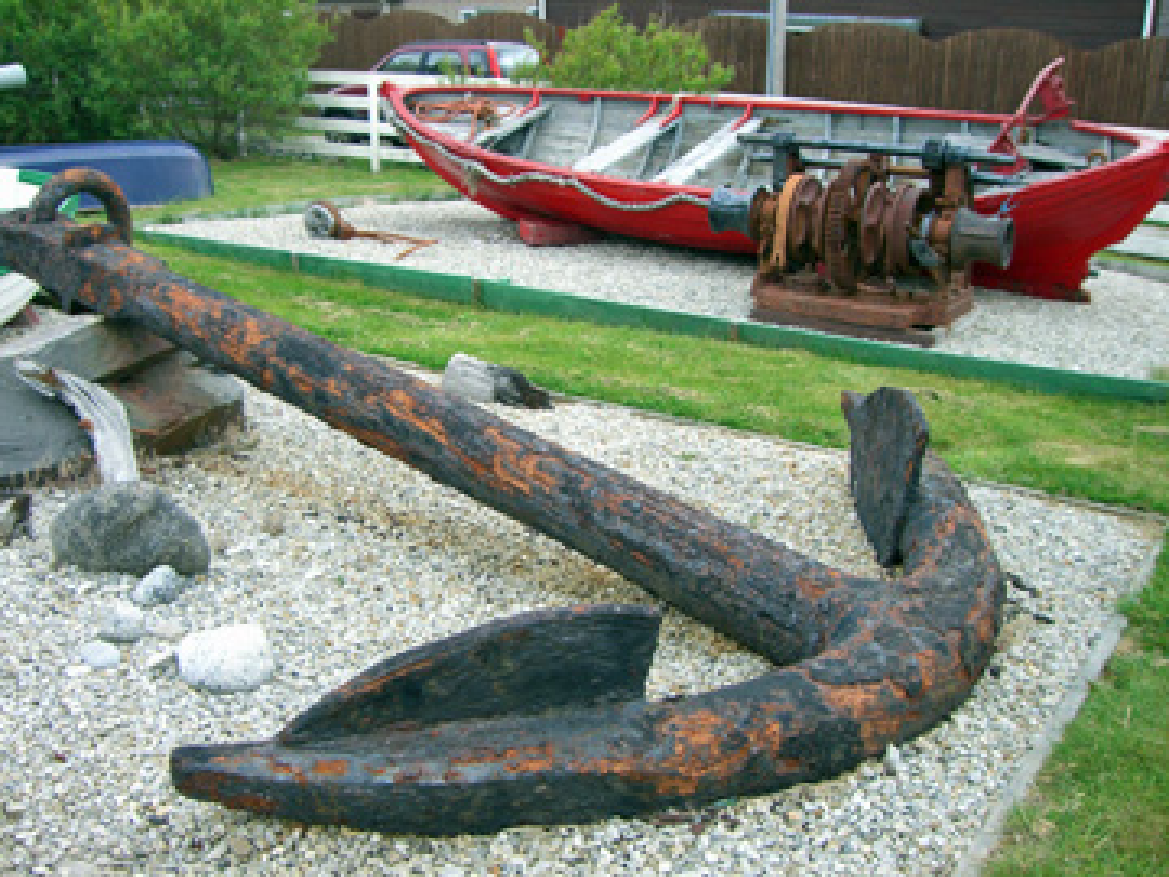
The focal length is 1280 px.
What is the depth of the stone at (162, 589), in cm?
375.3
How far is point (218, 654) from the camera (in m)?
3.231
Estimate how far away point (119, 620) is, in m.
3.481
